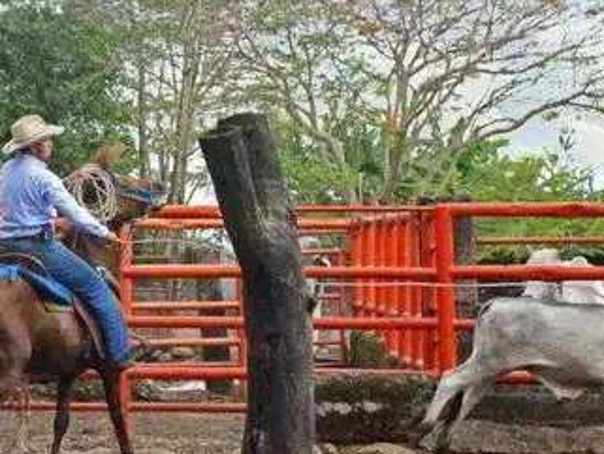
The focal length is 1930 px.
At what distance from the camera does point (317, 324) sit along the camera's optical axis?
10.0 meters

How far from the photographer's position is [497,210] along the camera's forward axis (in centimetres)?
1128

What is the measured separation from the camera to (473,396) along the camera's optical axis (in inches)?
416

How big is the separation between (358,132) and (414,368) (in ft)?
58.8

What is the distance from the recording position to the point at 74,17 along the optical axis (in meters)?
28.5

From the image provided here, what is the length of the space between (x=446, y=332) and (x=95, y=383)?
10.5ft

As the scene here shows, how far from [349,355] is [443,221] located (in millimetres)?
4580

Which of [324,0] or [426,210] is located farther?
[324,0]

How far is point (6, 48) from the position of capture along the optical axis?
27.4 m

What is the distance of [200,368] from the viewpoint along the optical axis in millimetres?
11595

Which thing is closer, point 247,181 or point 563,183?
point 247,181

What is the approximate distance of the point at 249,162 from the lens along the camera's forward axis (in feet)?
21.7

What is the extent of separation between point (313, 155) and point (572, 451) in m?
20.9

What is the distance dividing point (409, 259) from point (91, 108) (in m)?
14.8

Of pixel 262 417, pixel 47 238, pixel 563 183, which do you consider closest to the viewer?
pixel 262 417

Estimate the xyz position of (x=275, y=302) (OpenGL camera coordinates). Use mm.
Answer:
(-90, -258, -6607)

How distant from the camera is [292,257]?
6660 mm

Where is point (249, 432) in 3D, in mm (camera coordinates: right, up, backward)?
(-181, -705, -6613)

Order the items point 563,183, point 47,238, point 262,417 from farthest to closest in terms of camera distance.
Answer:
point 563,183 → point 47,238 → point 262,417

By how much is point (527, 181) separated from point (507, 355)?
17.0 metres

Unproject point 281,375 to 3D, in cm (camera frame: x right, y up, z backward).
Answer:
(-7, -51, -658)

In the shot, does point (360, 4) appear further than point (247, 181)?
Yes

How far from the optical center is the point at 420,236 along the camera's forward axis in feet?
40.7
